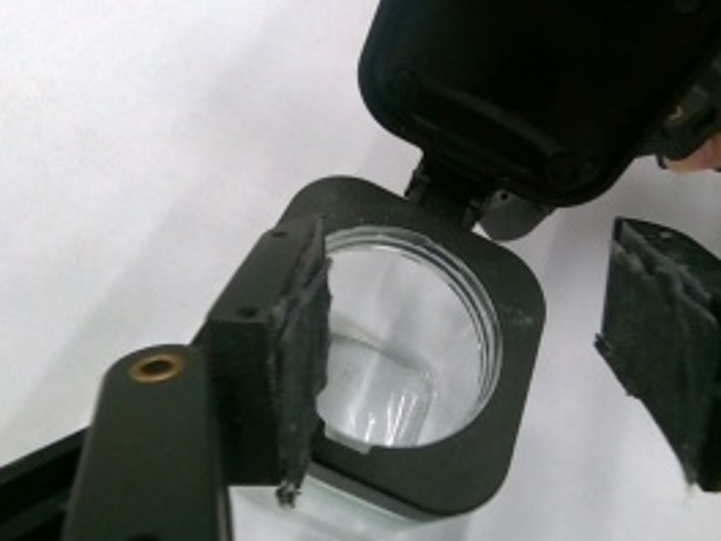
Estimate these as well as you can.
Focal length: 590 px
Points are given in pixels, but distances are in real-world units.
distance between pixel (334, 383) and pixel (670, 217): 20.8 cm.
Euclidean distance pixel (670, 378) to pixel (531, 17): 8.9 cm.
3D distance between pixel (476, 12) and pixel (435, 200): 5.2 cm.
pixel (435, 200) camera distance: 16.7 cm.
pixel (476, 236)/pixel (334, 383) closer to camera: Pixel (476, 236).
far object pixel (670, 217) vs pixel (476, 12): Pixel (670, 217).
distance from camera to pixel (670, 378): 8.3 cm.
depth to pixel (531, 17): 13.2 cm.
